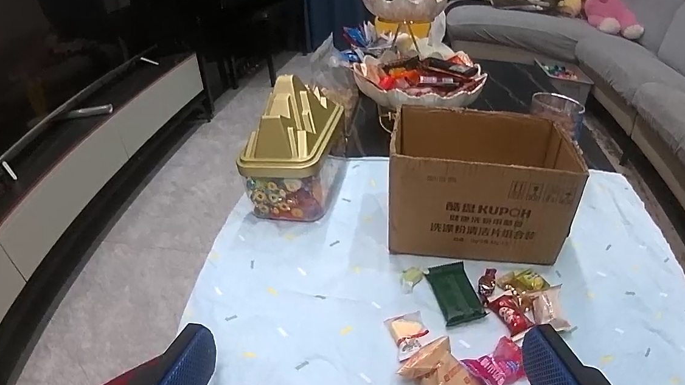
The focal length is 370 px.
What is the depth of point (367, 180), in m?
0.62
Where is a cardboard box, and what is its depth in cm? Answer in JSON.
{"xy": [479, 184], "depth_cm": 39.7}
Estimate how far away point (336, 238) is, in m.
0.52
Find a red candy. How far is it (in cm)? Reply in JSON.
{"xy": [496, 371], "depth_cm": 32.9}
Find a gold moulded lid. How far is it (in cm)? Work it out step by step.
Pixel: (297, 126)
Edge pixels: (259, 121), (324, 153)
Apparent size = √((324 - 259)² + (153 - 121)²) = 72 px
Real size ≈ 10.1 cm
Depth = focal length × real size / apparent size = 370 × 10.1 / 72 = 51.9 cm
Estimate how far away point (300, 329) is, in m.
0.41
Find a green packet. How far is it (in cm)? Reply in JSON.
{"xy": [455, 294], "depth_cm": 42.8}
